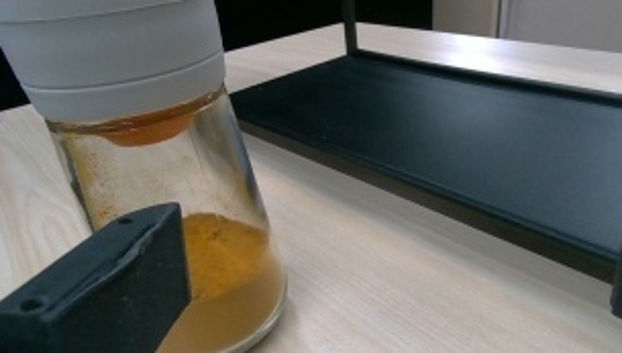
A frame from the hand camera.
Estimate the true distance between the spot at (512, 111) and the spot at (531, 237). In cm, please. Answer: 15.8 cm
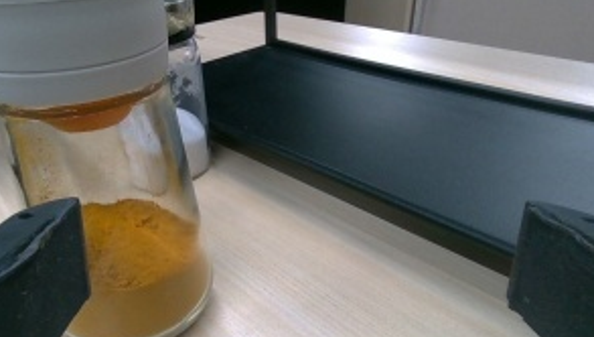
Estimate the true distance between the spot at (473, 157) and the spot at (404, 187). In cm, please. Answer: 6.4 cm
